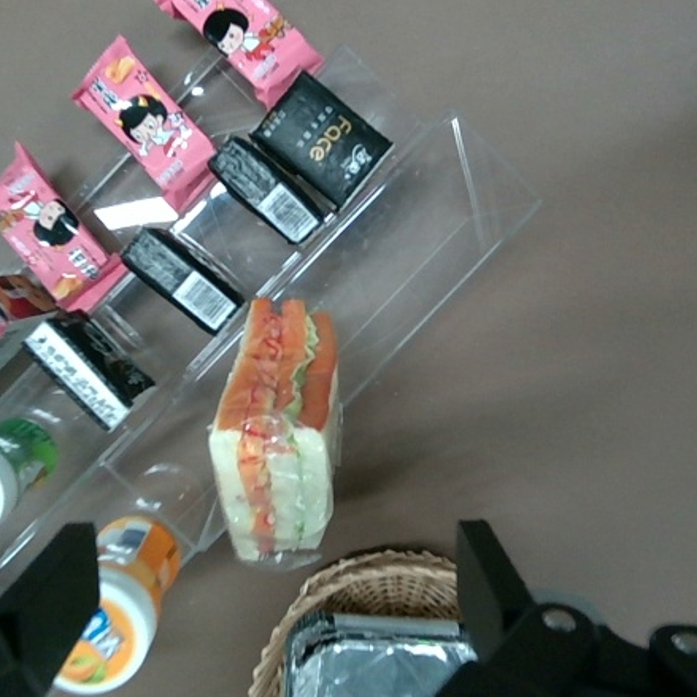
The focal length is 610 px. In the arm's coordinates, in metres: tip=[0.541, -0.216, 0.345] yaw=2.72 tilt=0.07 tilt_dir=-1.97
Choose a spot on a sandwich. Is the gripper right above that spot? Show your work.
Sandwich: pixel (275, 435)
Going straight down, the gripper lands at: (299, 434)
Gap right in the image ≈ -0.009 m
Gap up in the image ≈ -0.001 m
Image right, in the arm's axes = (cos(yaw), sin(yaw)) = (cos(2.72), sin(2.72)) = (-0.912, 0.409)
Image up, in the arm's axes = (-sin(yaw), cos(yaw)) = (-0.409, -0.912)
Move = gap right × image right + gap up × image up = -0.009 × (-0.912, 0.409) + (-0.001) × (-0.409, -0.912) = (0.009, -0.003) m
Goal = tip + move = (0.541, -0.216) + (0.009, -0.003) = (0.550, -0.219) m
Length of the move = √(0.009² + (-0.003)²) = 0.009 m
Lined up (within 0.02 m)? 0.009 < 0.02, so yes
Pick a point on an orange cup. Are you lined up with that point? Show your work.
Orange cup: pixel (116, 610)
Going straight down, the gripper lands at: (299, 434)
Gap right in the image ≈ -0.086 m
Gap up in the image ≈ -0.086 m
Image right, in the arm's axes = (cos(yaw), sin(yaw)) = (cos(2.72), sin(2.72)) = (-0.912, 0.409)
Image up, in the arm's axes = (-sin(yaw), cos(yaw)) = (-0.409, -0.912)
Move = gap right × image right + gap up × image up = -0.086 × (-0.912, 0.409) + (-0.086) × (-0.409, -0.912) = (0.114, 0.043) m
Goal = tip + move = (0.541, -0.216) + (0.114, 0.043) = (0.655, -0.173) m
Length of the move = √(0.114² + 0.043²) = 0.122 m
Lined up (within 0.02 m)? 0.122 ≥ 0.02, so no
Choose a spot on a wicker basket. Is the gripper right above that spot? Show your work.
Wicker basket: pixel (362, 586)
Going straight down, the gripper lands at: (299, 434)
Gap right in the image ≈ 0.035 m
Gap up in the image ≈ -0.172 m
Image right, in the arm's axes = (cos(yaw), sin(yaw)) = (cos(2.72), sin(2.72)) = (-0.912, 0.409)
Image up, in the arm's axes = (-sin(yaw), cos(yaw)) = (-0.409, -0.912)
Move = gap right × image right + gap up × image up = 0.035 × (-0.912, 0.409) + (-0.172) × (-0.409, -0.912) = (0.038, 0.171) m
Goal = tip + move = (0.541, -0.216) + (0.038, 0.171) = (0.579, -0.045) m
Length of the move = √(0.038² + 0.171²) = 0.175 m
Lined up (within 0.02 m)? 0.175 ≥ 0.02, so no
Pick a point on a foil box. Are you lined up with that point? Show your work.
Foil box: pixel (362, 667)
Going straight down, the gripper lands at: (299, 434)
Gap right in the image ≈ 0.032 m
Gap up in the image ≈ -0.211 m
Image right, in the arm's axes = (cos(yaw), sin(yaw)) = (cos(2.72), sin(2.72)) = (-0.912, 0.409)
Image up, in the arm's axes = (-sin(yaw), cos(yaw)) = (-0.409, -0.912)
Move = gap right × image right + gap up × image up = 0.032 × (-0.912, 0.409) + (-0.211) × (-0.409, -0.912) = (0.057, 0.206) m
Goal = tip + move = (0.541, -0.216) + (0.057, 0.206) = (0.598, -0.010) m
Length of the move = √(0.057² + 0.206²) = 0.214 m
Lined up (within 0.02 m)? 0.214 ≥ 0.02, so no
